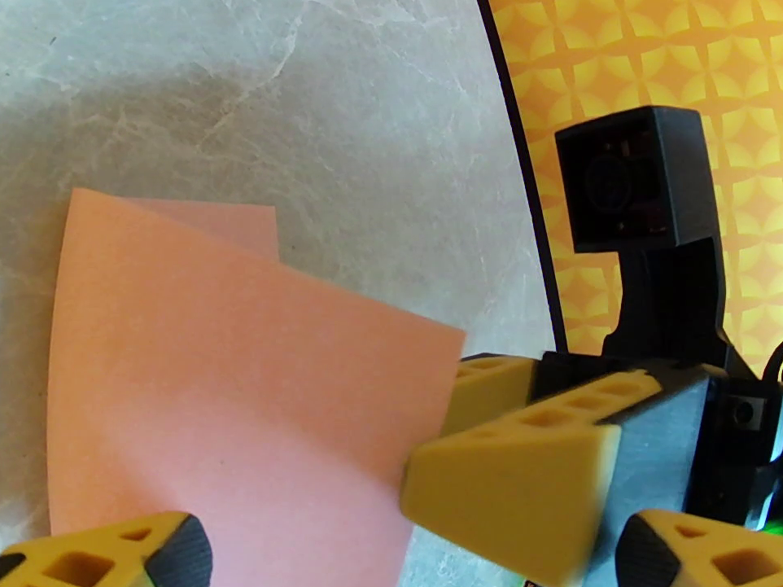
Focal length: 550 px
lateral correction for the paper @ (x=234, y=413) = Left.
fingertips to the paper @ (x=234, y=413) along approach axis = 1.6 centimetres.
